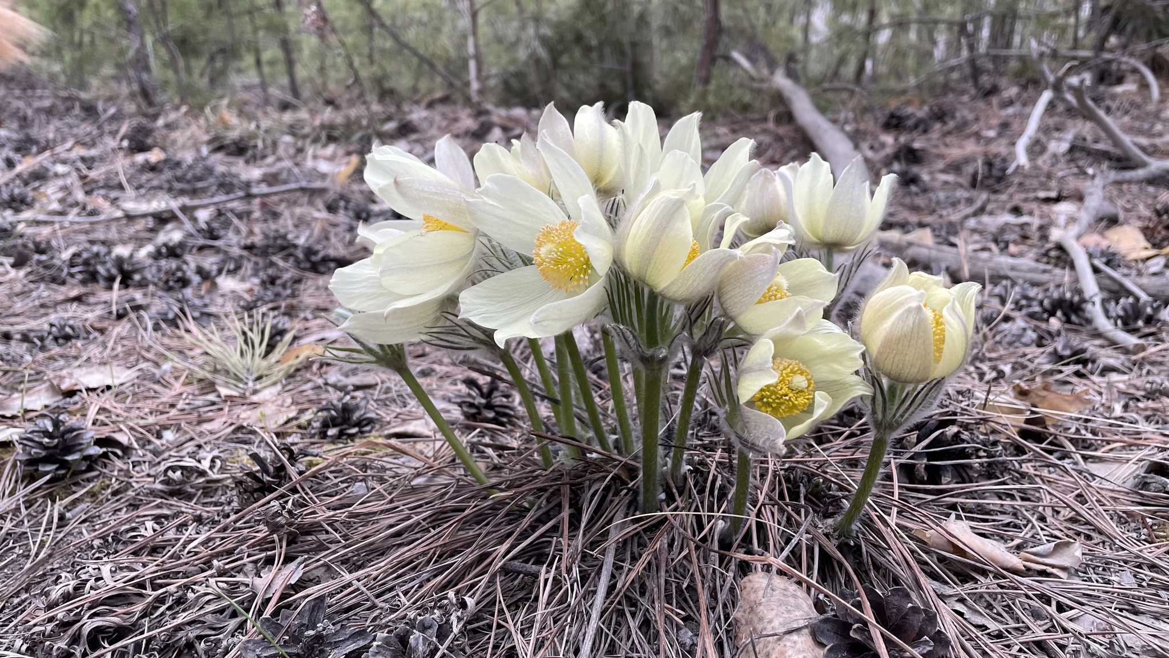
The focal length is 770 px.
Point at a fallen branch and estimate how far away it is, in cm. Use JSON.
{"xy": [181, 206], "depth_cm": 84.2}
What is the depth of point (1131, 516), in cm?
34.0
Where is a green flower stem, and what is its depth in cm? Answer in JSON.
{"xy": [650, 437], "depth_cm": 27.9}
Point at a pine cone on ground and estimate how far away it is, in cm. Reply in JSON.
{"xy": [56, 446], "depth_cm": 40.9}
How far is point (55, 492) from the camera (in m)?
0.407
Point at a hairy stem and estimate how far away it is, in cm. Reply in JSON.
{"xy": [685, 417], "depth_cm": 27.7}
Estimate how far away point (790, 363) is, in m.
0.249
